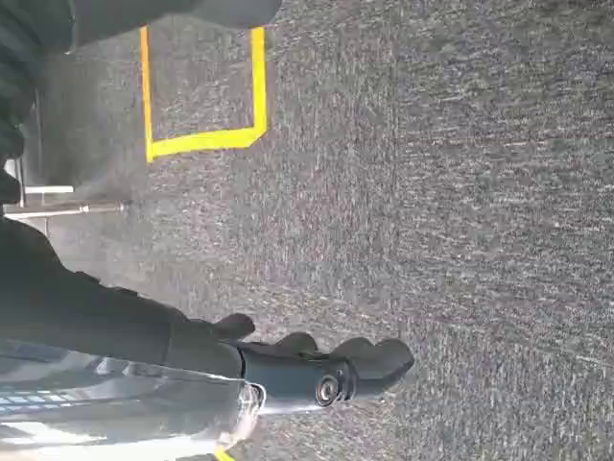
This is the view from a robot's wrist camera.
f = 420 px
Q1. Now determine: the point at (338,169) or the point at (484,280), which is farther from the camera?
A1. point at (338,169)

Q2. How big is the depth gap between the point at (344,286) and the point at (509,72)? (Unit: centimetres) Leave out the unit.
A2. 23.4

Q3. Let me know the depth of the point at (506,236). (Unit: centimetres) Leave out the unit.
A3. 56.3

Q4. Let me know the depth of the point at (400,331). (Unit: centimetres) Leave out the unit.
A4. 69.8

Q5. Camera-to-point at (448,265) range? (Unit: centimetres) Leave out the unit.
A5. 62.3

